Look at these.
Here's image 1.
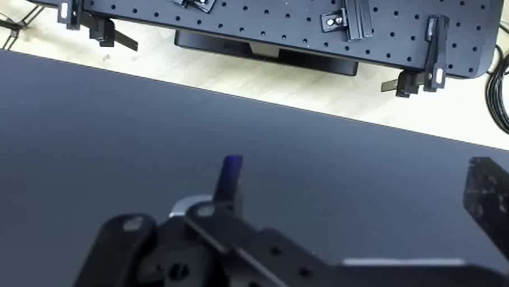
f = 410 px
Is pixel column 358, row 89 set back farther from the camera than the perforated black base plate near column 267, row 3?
Yep
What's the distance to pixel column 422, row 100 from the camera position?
1399 millimetres
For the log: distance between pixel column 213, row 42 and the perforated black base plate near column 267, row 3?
869 millimetres
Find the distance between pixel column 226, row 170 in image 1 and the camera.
142 millimetres
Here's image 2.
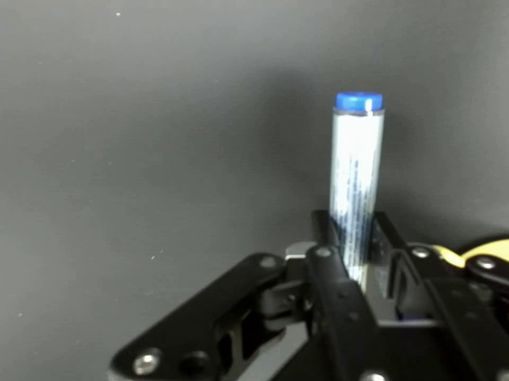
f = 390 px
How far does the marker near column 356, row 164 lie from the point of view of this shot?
145 millimetres
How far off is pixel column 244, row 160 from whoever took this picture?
202 millimetres
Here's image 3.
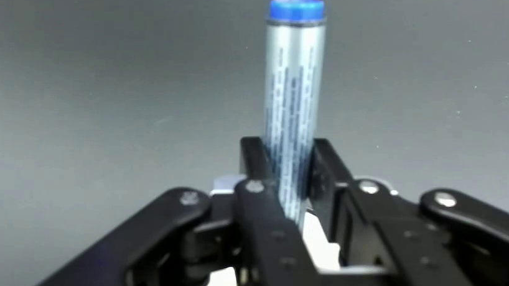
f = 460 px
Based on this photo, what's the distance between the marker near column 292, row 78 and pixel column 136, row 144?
181 millimetres
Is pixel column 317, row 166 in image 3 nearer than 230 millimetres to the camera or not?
Yep
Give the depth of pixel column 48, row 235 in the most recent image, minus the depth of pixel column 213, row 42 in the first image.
-1155 millimetres
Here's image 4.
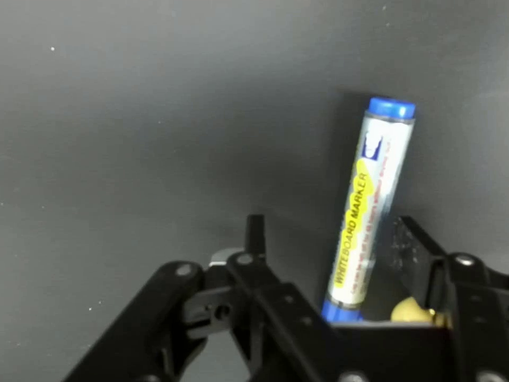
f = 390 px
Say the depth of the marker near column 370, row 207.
156 millimetres
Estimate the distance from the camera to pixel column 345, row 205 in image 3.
135 millimetres
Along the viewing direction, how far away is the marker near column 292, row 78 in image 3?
153 millimetres
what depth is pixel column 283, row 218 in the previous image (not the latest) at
109 millimetres
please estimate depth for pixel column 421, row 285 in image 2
101 millimetres
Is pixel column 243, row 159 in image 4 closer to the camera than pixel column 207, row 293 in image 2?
Nope
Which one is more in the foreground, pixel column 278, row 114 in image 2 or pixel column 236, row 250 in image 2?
Pixel column 278, row 114 in image 2
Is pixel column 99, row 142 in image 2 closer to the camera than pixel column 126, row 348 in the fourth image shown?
Nope
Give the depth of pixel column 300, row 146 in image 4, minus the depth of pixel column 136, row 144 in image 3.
-139 millimetres
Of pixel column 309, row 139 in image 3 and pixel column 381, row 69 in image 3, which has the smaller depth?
Pixel column 309, row 139 in image 3
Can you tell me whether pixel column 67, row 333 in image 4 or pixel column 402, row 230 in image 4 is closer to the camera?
Pixel column 402, row 230 in image 4
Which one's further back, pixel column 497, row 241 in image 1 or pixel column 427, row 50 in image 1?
Pixel column 427, row 50 in image 1
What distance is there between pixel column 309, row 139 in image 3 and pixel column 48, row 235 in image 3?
193 millimetres
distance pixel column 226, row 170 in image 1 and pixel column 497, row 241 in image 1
93 millimetres
